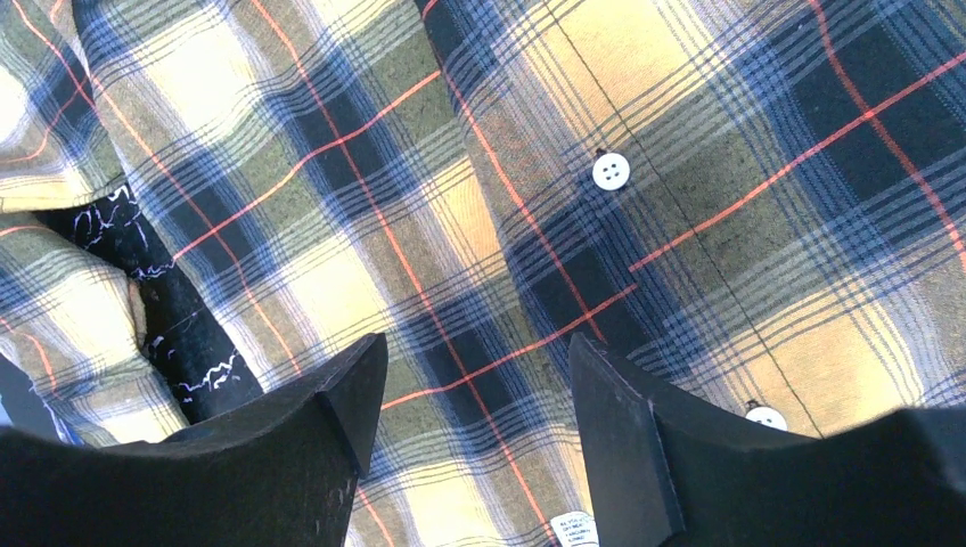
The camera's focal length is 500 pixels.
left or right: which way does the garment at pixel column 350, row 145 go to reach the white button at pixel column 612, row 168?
right
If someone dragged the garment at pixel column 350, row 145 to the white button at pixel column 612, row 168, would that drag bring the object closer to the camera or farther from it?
closer
